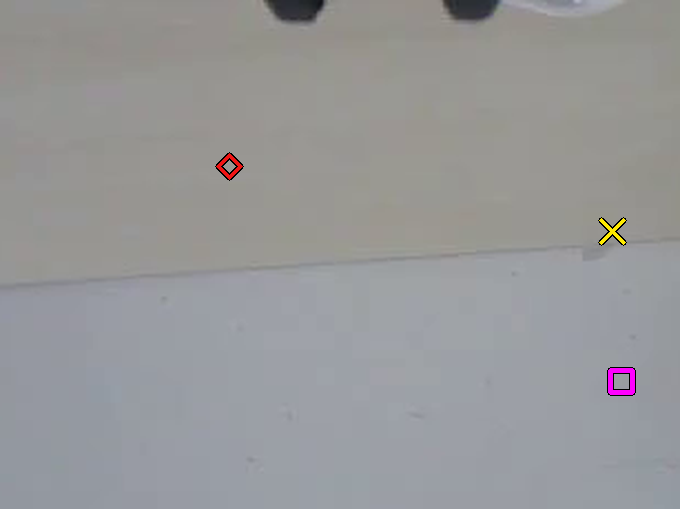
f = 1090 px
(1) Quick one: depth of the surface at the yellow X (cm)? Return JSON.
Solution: {"result_cm": 73.3}
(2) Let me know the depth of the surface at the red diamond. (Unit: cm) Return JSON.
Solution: {"result_cm": 60.9}
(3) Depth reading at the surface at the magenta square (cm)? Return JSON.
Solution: {"result_cm": 68.3}
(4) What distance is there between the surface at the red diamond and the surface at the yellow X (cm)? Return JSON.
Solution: {"result_cm": 27.7}
